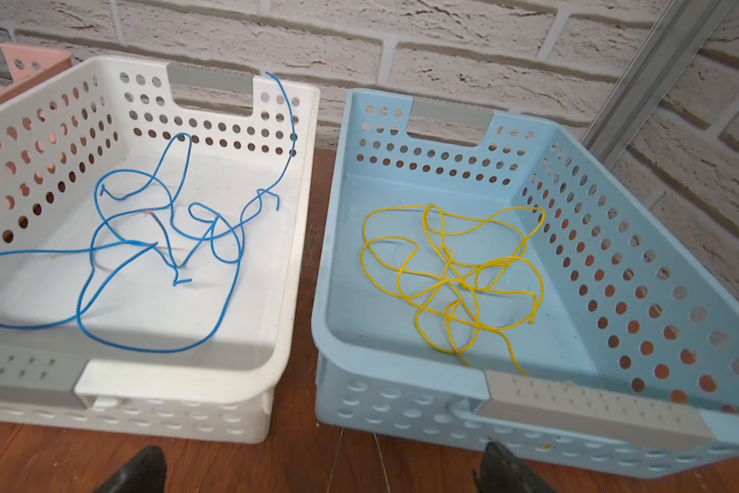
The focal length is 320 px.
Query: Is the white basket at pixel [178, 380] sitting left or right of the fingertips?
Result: Left.
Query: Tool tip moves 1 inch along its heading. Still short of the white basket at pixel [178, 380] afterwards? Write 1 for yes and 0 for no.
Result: 0
